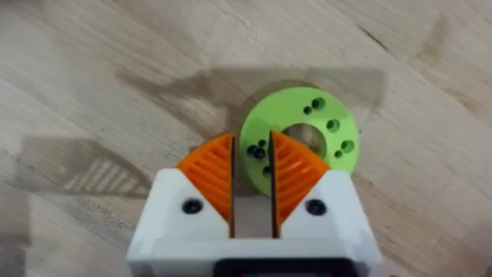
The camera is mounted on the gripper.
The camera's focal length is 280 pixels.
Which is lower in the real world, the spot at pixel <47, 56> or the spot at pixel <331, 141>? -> the spot at pixel <47, 56>
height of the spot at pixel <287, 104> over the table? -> roughly 4.1 cm
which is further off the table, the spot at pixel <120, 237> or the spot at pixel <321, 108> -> the spot at pixel <321, 108>
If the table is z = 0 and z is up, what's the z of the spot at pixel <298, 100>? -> roughly 3.6 cm
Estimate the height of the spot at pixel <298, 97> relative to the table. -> roughly 3.6 cm
